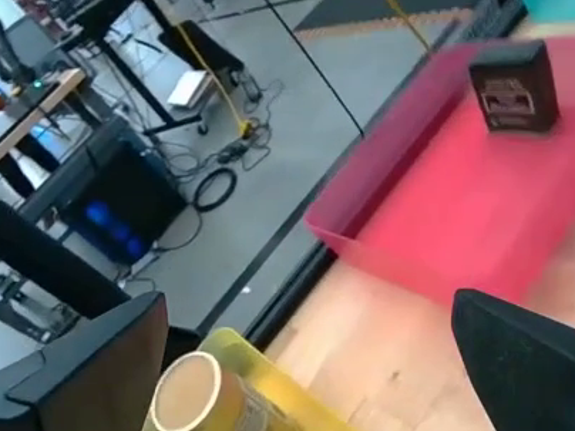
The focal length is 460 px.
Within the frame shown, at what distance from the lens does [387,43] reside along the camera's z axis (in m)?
2.612

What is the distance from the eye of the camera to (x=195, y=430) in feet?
0.894

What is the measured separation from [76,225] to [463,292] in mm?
2436

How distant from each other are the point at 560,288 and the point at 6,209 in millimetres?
1303

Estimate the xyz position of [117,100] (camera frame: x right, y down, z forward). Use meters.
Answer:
(-1.268, -0.856, 3.396)

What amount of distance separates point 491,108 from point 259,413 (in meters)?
0.347

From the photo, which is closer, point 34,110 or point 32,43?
point 34,110

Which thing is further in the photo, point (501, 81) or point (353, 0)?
point (353, 0)

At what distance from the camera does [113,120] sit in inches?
99.94

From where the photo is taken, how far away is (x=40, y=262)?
1270mm

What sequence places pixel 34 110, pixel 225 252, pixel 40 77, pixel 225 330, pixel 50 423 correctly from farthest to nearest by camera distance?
pixel 40 77, pixel 34 110, pixel 225 252, pixel 225 330, pixel 50 423

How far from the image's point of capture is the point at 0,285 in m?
2.662

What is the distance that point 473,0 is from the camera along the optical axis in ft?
7.915

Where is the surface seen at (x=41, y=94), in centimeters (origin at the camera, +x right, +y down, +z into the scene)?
(-130.4, -64.2, 239.3)

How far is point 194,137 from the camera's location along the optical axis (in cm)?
317.1

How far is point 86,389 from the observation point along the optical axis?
71 millimetres

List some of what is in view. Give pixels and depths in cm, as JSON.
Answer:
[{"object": "dark box", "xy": [511, 86], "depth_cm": 41.8}]

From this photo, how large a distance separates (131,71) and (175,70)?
0.635m
